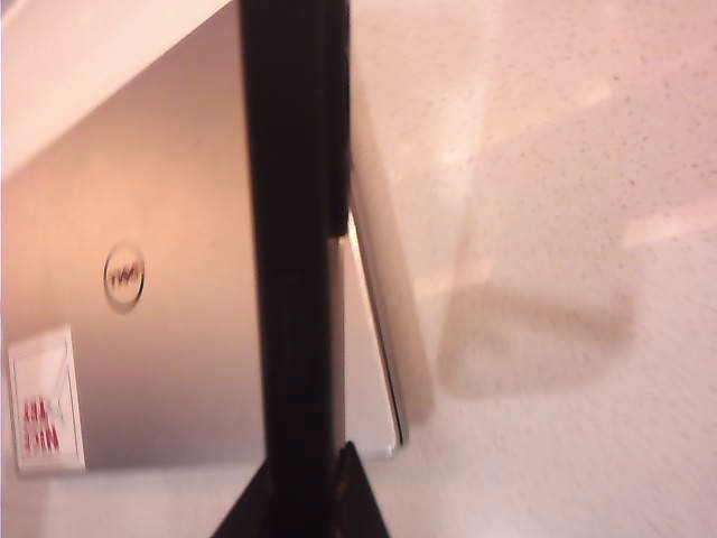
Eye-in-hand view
Depth reading at the surface at (177, 127)?
274 mm.

Depth reading at the surface at (416, 378)?
217 mm.

Depth reading at the surface at (530, 407)?
192 mm.

Depth reading at the surface at (108, 351)?
305 mm.

Depth reading at the surface at (48, 506)?
379 mm.

Depth reading at the surface at (573, 109)?
184 mm.

I'm wondering how far the surface at (416, 378) is from the surface at (530, 407).
48 mm.

Is the surface at (424, 82) less than 500 mm from the camera? Yes or no?
Yes.

